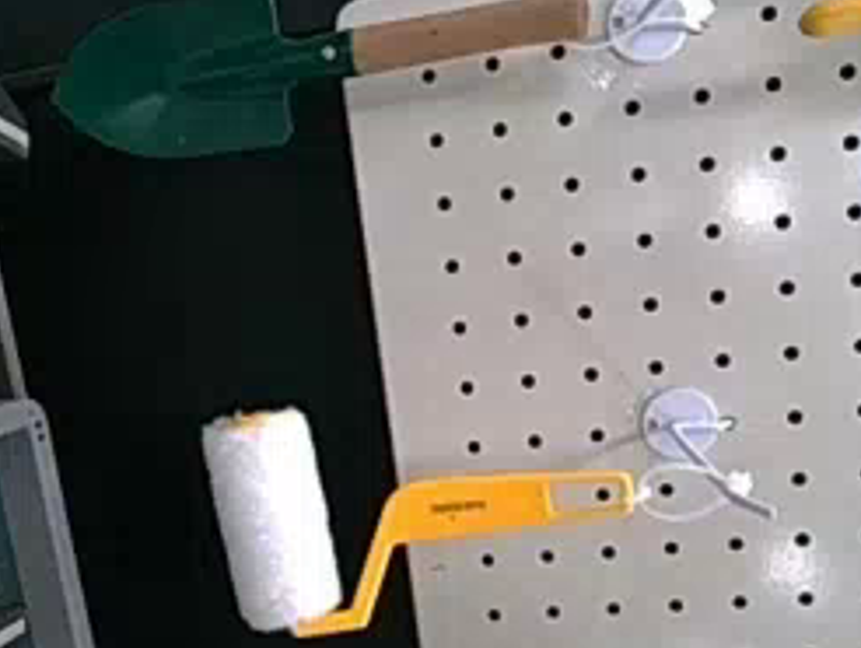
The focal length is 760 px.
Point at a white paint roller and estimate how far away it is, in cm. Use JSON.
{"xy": [257, 446], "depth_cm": 28.2}
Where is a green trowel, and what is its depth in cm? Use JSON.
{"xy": [180, 78], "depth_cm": 30.2}
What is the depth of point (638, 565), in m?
0.344
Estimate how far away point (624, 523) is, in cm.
34.3
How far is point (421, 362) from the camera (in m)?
0.358
